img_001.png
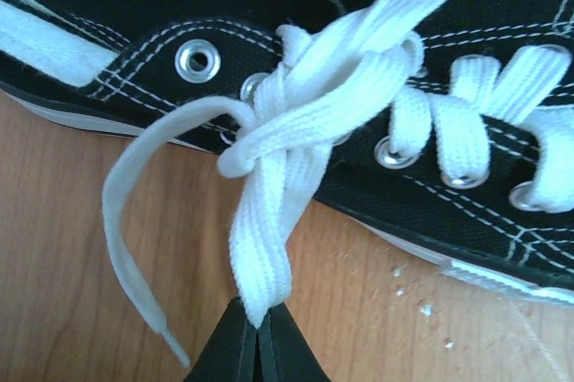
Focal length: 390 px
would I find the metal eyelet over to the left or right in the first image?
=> Left.
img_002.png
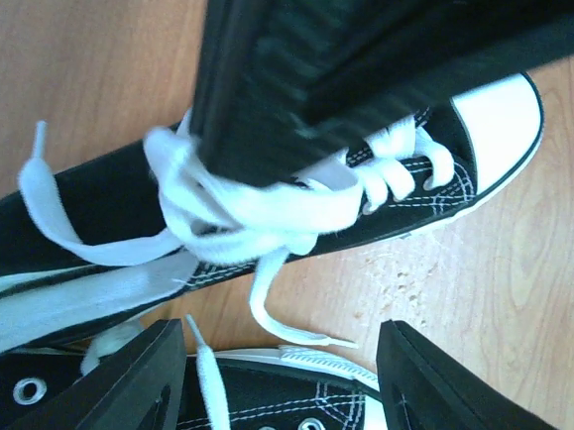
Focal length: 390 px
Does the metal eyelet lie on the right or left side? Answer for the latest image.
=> Left.
